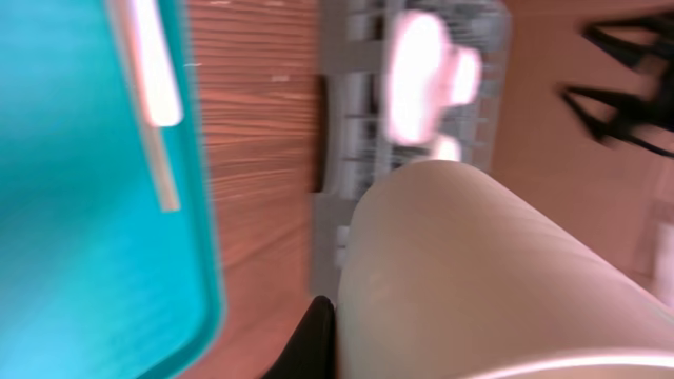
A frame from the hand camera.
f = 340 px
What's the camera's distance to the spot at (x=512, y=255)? 6.3 centimeters
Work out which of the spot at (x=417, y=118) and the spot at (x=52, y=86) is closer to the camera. The spot at (x=52, y=86)
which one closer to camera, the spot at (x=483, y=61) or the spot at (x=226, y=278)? The spot at (x=226, y=278)
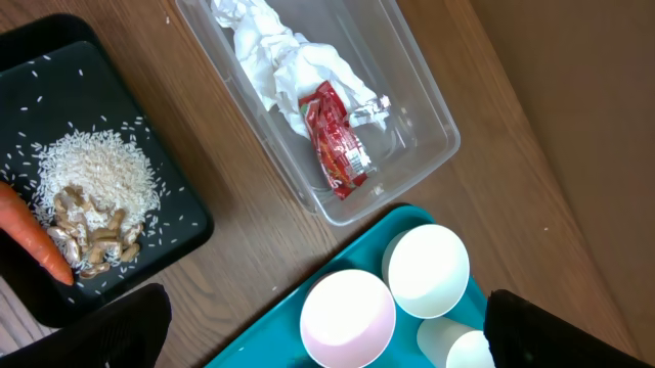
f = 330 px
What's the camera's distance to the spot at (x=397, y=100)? 45.2 centimeters
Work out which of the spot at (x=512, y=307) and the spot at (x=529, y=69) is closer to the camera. The spot at (x=512, y=307)
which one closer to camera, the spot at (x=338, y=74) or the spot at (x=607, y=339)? The spot at (x=338, y=74)
